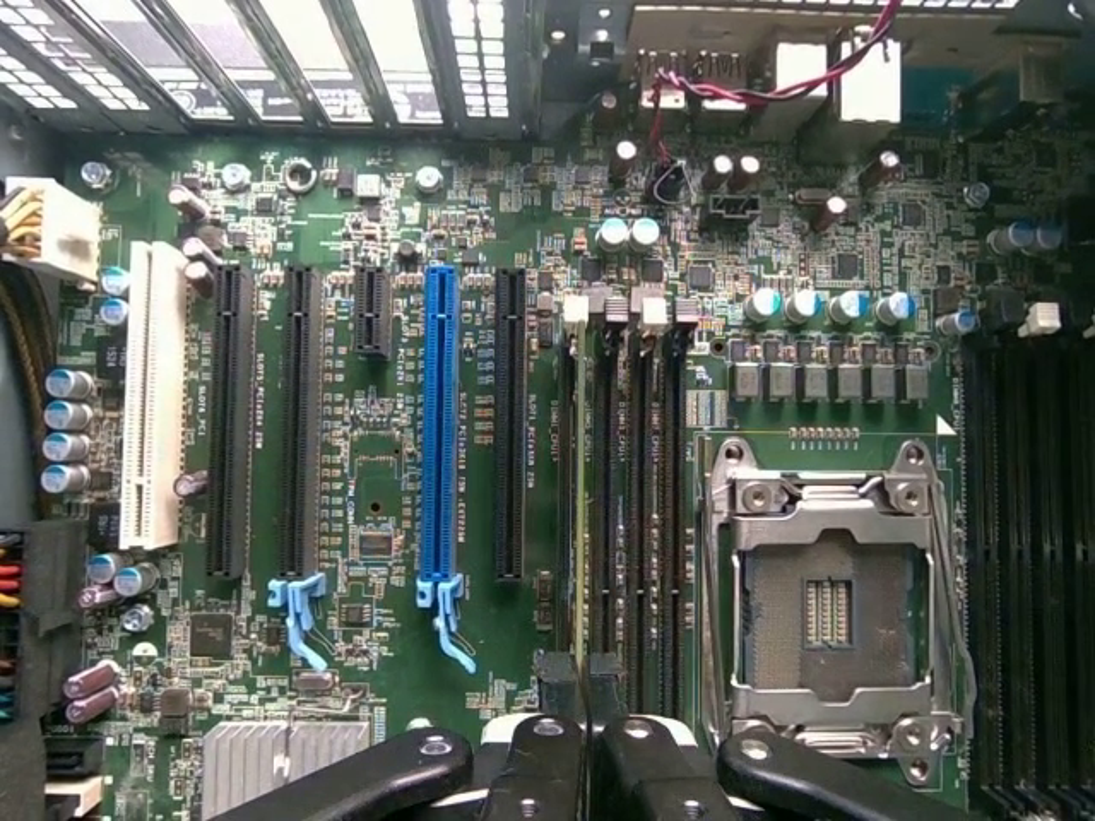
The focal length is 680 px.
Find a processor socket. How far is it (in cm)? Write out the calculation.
Pixel: (830, 589)
Edges: (704, 607), (957, 615)
Size in the image = √((957 − 704)² + (615 − 607)²) = 253 px
True size ≈ 7.8 cm
Distance from the camera = focal length × true size / size in the image = 680 × 7.8 / 253 = 21.0 cm
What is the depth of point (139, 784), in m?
0.20
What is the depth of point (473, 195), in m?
0.21
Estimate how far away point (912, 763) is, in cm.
20.3
